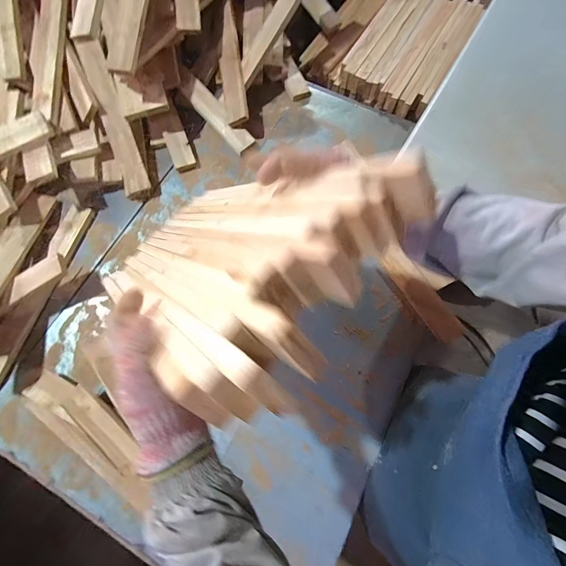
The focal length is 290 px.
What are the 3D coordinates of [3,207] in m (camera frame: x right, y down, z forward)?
(-0.642, -0.176, 0.664)

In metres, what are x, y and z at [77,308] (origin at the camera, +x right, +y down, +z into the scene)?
(-0.504, 0.062, 0.720)

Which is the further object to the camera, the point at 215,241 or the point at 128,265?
the point at 128,265

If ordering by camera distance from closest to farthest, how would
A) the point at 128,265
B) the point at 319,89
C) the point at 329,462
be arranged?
the point at 128,265, the point at 329,462, the point at 319,89

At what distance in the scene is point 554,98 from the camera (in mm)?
817

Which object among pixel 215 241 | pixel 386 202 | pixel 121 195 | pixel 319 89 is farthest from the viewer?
pixel 319 89

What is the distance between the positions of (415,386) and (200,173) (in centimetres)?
76.7

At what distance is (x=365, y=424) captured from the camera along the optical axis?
65.3 centimetres

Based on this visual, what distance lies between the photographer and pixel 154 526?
0.786ft

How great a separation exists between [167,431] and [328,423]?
482 mm

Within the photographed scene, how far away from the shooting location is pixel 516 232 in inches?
12.60

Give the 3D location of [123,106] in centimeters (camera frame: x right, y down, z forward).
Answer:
(-42.4, -47.3, 76.4)

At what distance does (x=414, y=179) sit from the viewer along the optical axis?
258 millimetres

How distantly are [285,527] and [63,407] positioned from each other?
0.508 metres

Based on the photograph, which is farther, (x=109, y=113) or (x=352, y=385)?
(x=109, y=113)

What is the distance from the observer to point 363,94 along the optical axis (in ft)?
3.093

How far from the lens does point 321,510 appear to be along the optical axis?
0.610 meters

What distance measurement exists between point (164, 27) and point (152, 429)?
0.959 m

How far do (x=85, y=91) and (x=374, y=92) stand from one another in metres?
0.818

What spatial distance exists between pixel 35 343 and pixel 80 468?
0.299m

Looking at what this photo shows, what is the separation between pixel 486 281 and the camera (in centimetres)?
36.6

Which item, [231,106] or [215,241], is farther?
[231,106]

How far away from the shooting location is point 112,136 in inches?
30.53
